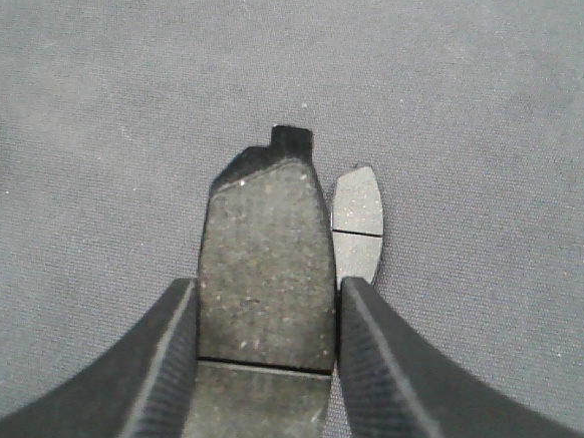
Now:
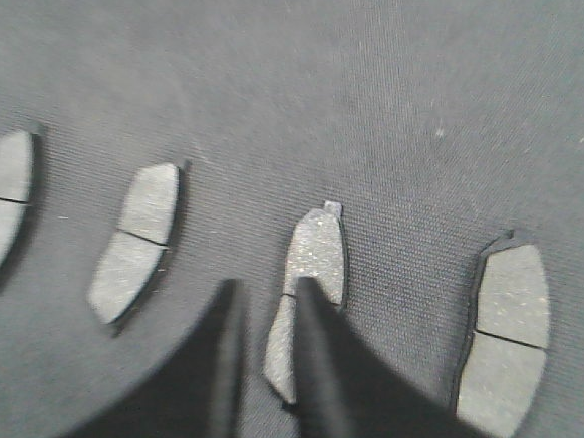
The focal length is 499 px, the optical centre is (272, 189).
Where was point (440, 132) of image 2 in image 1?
[304, 104]
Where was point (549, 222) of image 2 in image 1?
[382, 156]
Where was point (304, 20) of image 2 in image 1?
[205, 38]
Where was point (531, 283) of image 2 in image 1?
[368, 192]
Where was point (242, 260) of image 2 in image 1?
[157, 207]
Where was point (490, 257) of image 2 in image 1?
[339, 178]
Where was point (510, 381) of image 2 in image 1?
[357, 260]
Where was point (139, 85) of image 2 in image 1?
[76, 89]
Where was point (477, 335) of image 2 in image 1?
[332, 232]
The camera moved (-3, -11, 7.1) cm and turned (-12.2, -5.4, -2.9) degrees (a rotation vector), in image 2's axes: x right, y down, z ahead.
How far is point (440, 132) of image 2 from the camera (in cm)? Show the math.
Match in image 1: (304, 104)
Lens distortion: small
With the camera's turn undone = (304, 104) rotated by (12.2, 5.4, 2.9) degrees = (363, -10)
Shift in y = -10 − 132 = -142 px
Pixels from centre = -10 − 189 = -199 px
Depth = (focal length × move down − pixels from centre × move ahead) / shift = (499 × (-11) − (-199) × 7.1) / (-142) = (-5489 − (-1412.9)) / (-142) = -4076.1 / (-142) = 28.7 cm
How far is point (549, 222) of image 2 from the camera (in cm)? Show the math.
Match in image 1: (382, 156)
Lens distortion: small
With the camera's turn undone = (382, 156) rotated by (12.2, 5.4, 2.9) degrees = (442, 51)
Shift in y = 51 − 222 = -171 px
Pixels from centre = 51 − 189 = -138 px
Depth = (focal length × move down − pixels from centre × move ahead) / shift = (499 × (-11) − (-138) × 7.1) / (-171) = (-5489 − (-979.8)) / (-171) = -4509.2 / (-171) = 26.4 cm
